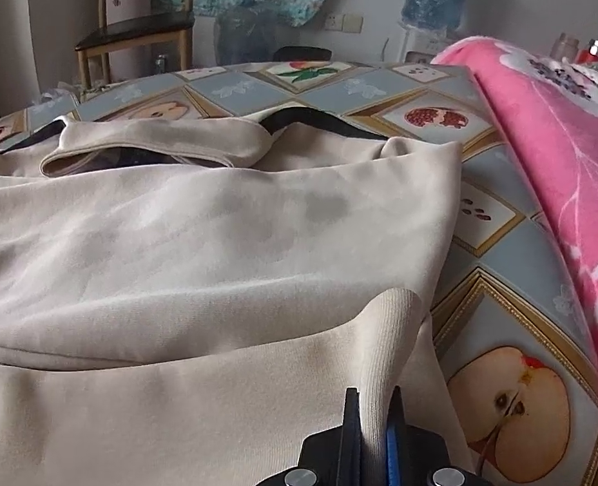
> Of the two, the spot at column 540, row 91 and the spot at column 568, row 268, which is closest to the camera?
spot at column 568, row 268
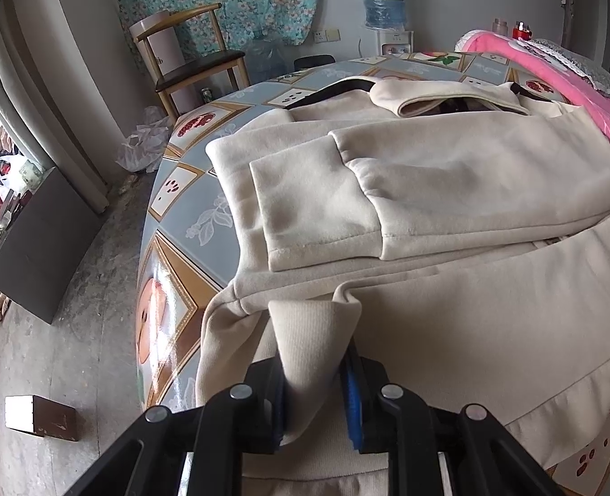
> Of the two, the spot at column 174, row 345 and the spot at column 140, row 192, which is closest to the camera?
spot at column 174, row 345
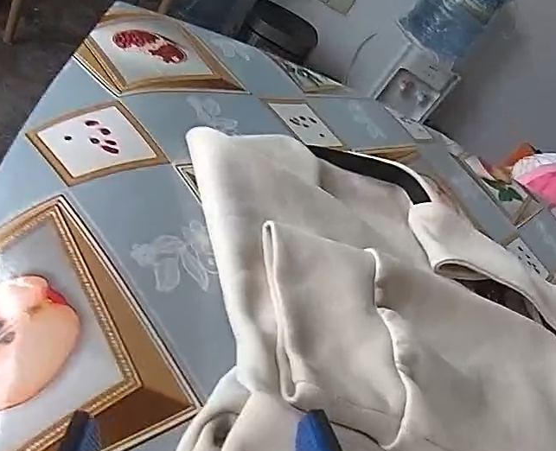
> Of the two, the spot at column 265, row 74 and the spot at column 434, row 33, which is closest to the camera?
spot at column 265, row 74
